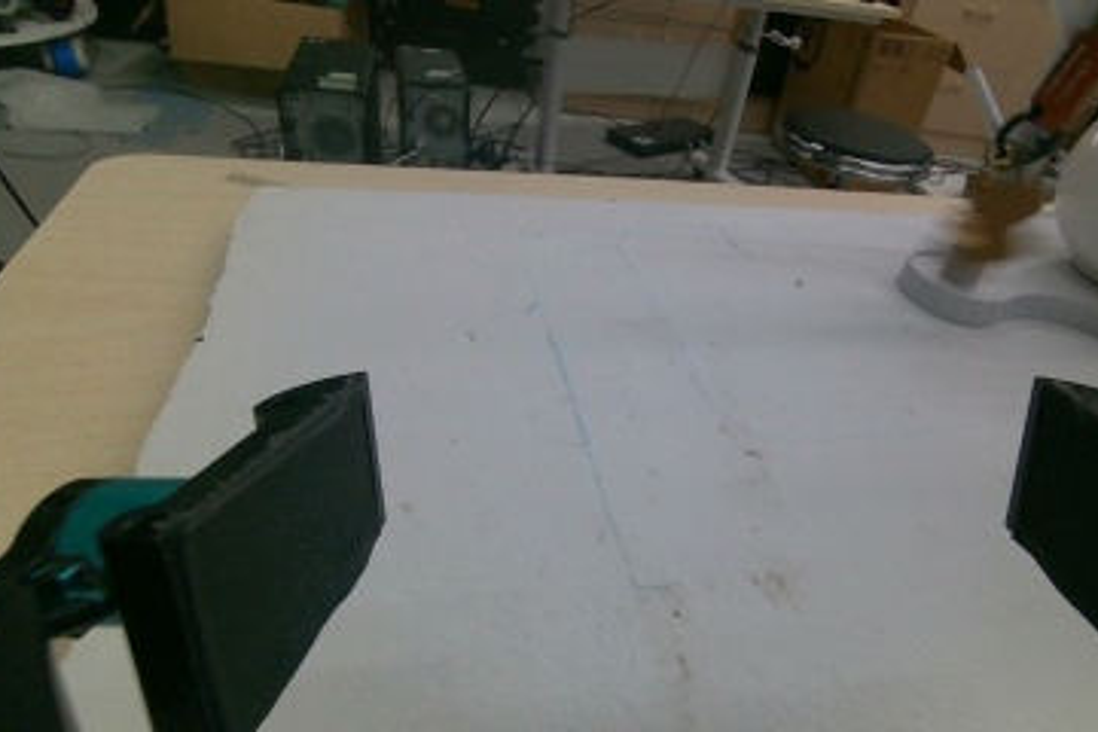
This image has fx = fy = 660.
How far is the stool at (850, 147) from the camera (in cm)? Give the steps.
True span ≈ 30.8 cm
Endpoints: (775, 141), (933, 155)
Apparent span = √((933 − 775)² + (155 − 141)²) = 159 px
Distance from the camera = focal length × true span ÷ apparent span = 660 × 30.8 ÷ 159 = 127.8 cm
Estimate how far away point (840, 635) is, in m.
0.192
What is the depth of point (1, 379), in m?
0.239
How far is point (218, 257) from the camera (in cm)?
32.1
